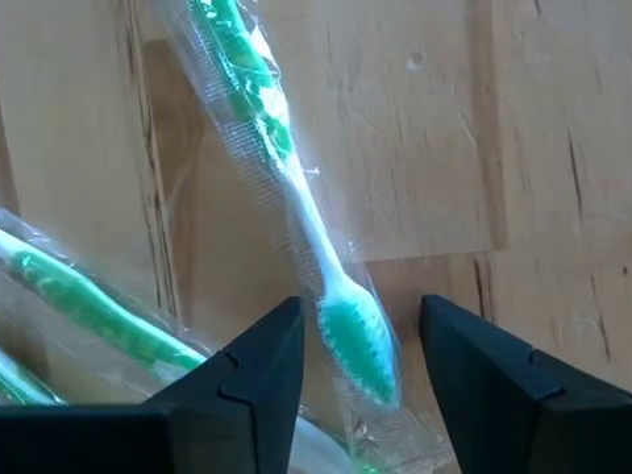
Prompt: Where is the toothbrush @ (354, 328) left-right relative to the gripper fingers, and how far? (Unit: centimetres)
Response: Left by 0.5 centimeters.

